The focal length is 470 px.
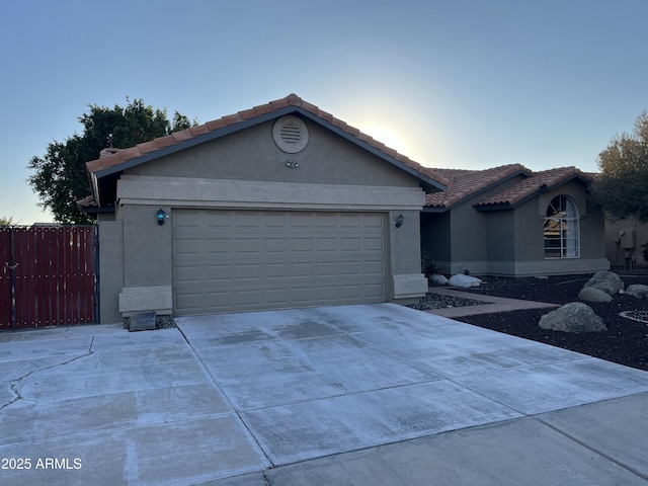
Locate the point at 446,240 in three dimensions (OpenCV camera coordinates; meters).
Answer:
(4.91, -0.10, 19.11)

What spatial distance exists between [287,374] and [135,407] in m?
1.99

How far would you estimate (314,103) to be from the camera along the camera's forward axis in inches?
438

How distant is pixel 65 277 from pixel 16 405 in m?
4.77

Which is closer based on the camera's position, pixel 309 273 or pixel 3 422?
pixel 3 422

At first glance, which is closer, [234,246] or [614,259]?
[234,246]

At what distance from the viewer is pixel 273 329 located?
29.7ft

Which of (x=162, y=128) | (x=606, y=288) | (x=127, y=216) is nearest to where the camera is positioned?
(x=127, y=216)

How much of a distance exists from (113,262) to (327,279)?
4.78 metres

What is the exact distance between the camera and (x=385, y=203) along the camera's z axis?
11.9 m

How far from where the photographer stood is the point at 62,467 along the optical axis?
384 centimetres

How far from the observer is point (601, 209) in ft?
66.4

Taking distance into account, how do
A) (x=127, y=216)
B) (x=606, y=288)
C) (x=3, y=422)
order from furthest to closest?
1. (x=606, y=288)
2. (x=127, y=216)
3. (x=3, y=422)

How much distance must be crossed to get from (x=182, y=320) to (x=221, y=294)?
41.4 inches

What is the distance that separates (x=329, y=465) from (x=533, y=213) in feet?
57.2

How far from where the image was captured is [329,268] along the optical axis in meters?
11.5

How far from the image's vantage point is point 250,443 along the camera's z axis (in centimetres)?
427

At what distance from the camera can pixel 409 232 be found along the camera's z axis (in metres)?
12.2

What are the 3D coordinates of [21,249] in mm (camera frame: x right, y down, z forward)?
(-5908, 129, 9273)

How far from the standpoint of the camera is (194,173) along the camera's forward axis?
33.4ft

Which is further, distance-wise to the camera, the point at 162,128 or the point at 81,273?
the point at 162,128

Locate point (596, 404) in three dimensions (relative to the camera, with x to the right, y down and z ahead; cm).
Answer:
(298, 176, 518)

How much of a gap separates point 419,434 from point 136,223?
24.3 ft
